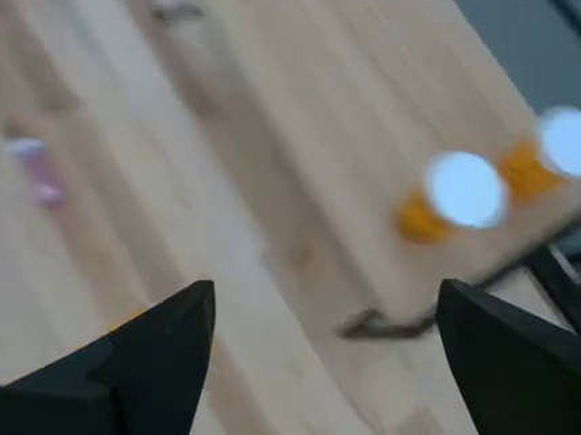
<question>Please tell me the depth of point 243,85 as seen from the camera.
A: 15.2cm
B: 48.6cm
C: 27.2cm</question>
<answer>B</answer>
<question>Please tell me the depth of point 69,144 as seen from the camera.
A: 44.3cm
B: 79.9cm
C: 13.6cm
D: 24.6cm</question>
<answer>A</answer>
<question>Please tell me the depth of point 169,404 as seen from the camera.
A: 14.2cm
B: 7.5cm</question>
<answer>B</answer>
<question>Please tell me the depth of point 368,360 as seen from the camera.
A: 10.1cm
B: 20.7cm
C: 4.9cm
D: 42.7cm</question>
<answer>D</answer>
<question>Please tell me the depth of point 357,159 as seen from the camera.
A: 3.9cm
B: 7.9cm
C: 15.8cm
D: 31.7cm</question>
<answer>D</answer>
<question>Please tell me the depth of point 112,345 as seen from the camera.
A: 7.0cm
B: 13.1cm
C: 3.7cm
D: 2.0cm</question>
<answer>A</answer>
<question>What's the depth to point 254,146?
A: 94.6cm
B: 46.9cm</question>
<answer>B</answer>
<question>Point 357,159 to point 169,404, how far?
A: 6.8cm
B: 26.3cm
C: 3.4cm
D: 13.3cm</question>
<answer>B</answer>
